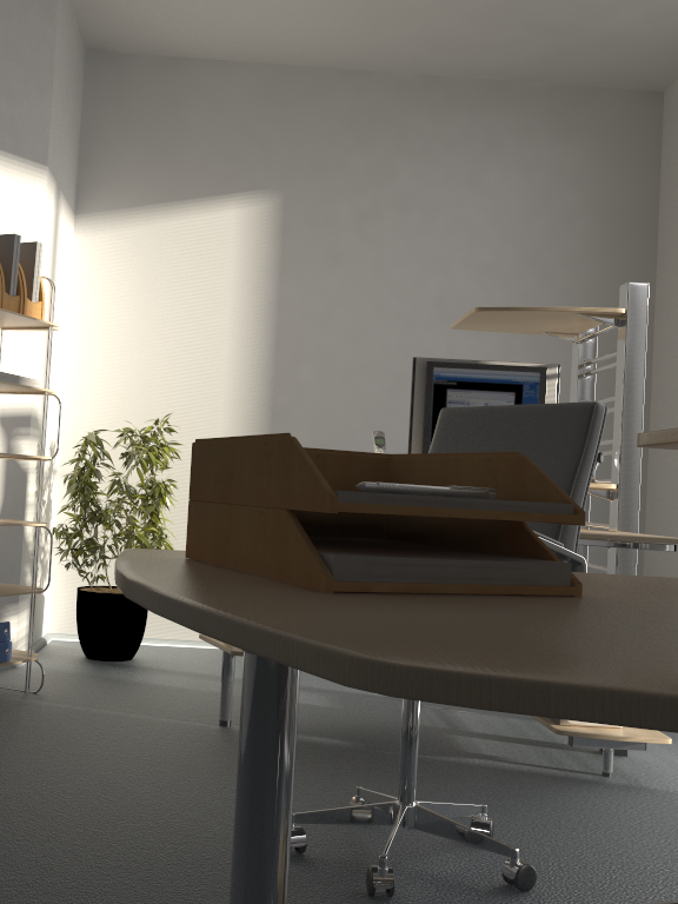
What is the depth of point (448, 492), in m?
0.85
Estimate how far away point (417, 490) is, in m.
0.82
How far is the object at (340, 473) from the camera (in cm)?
92.3
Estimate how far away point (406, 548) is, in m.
0.89
